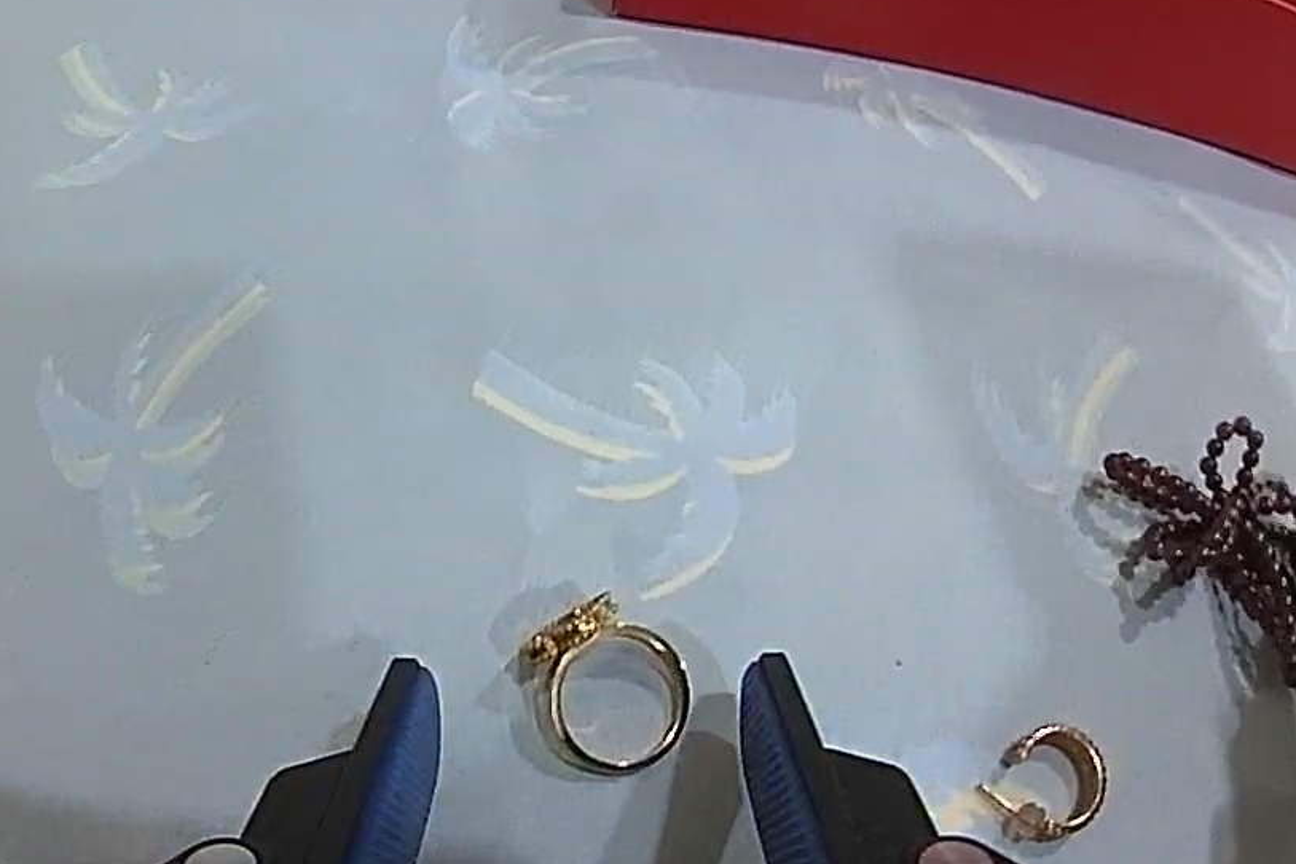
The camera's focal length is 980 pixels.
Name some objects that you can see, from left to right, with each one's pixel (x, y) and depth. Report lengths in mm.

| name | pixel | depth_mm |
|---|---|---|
| gold ring | [553, 649] | 131 |
| gold ring | [1025, 818] | 124 |

